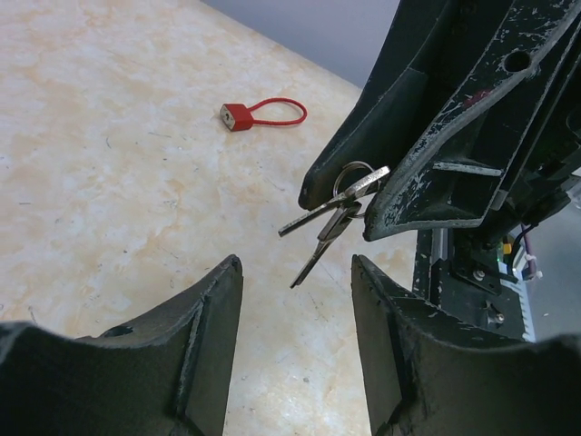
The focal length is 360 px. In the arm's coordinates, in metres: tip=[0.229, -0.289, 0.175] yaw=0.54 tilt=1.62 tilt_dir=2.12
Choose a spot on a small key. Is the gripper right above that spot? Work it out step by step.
Small key: pixel (341, 218)
Going straight down, the gripper lands at: (297, 264)
Error right in the picture ≈ 0.005 m
Error up in the picture ≈ -0.005 m, after correcting for the viewing angle (in raw pixels, the point is above the landing spot)
Picture right, in the arm's axes = (cos(yaw), sin(yaw)) = (cos(0.54), sin(0.54)) = (0.858, 0.514)
Picture up, in the arm's axes = (-sin(yaw), cos(yaw)) = (-0.514, 0.858)
Move = error right * picture right + error up * picture up = 0.005 * (0.858, 0.514) + (-0.005) * (-0.514, 0.858) = (0.007, -0.002) m
New position = tip + move = (0.229, -0.289) + (0.007, -0.002) = (0.236, -0.291) m
Distance to move = sqrt(0.007^2 + (-0.002)^2) = 0.007 m
Lined up (within 0.02 m)? 0.007 < 0.02, so yes
